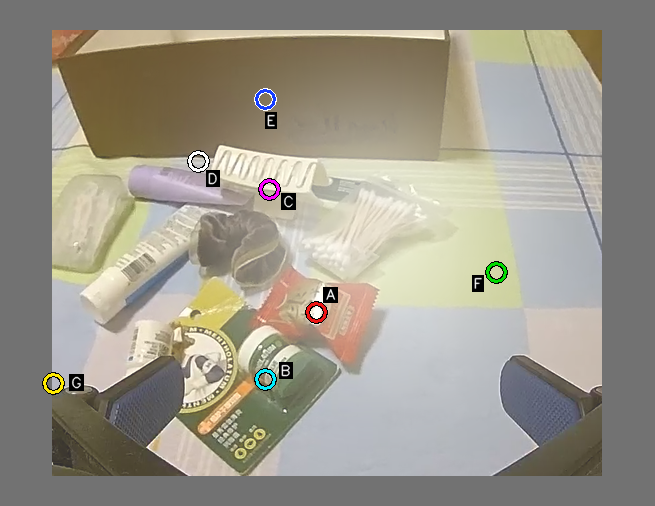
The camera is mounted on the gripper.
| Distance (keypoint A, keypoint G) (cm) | 19.1 |
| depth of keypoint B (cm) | 27.4 |
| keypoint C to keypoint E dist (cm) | 9.0 |
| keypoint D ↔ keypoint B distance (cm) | 24.7 |
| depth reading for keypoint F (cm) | 33.9 |
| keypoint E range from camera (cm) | 39.3 |
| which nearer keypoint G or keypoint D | keypoint G |
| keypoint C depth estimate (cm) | 35.2 |
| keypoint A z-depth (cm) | 29.5 |
